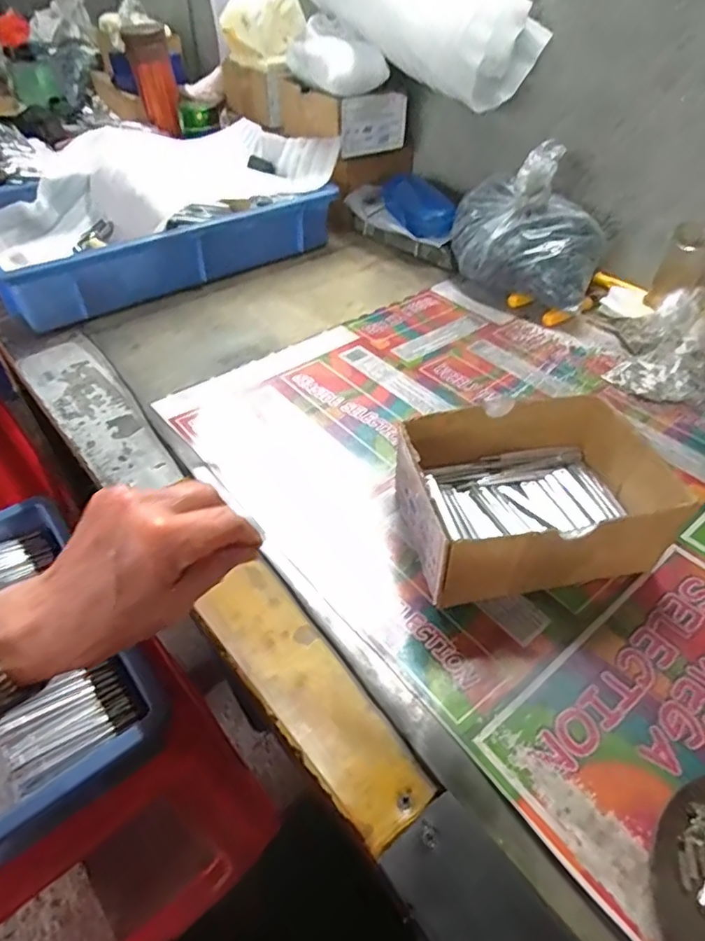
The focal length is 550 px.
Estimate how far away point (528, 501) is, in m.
0.352
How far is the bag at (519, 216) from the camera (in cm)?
63.4
